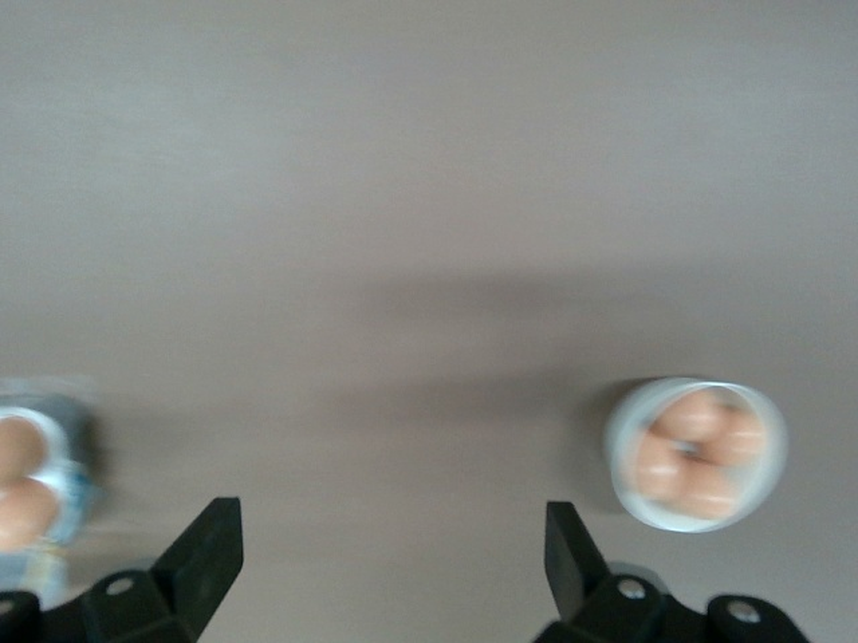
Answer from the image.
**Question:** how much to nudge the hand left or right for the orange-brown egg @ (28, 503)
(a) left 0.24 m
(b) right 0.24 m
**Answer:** a

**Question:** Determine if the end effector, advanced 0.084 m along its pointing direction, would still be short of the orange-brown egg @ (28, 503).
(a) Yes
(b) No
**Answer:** a

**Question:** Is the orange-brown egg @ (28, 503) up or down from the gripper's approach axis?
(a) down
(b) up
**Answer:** a

